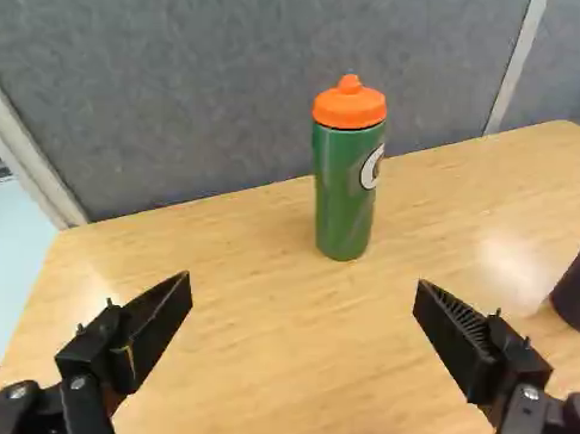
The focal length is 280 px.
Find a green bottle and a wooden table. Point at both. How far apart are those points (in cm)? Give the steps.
Green bottle: pixel (347, 174), depth ≈ 28.6 cm
Wooden table: pixel (244, 398), depth ≈ 26.3 cm
Offset across the image ≈ 23.6 cm
Depth offset = 28.6 − 26.3 = 2.3 cm
Total distance = √(offset across the image² + depth offset²) = √(23.6² + 2.3²) = 23.7 cm
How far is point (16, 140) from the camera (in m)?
0.365
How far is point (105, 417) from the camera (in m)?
0.090
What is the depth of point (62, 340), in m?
0.312
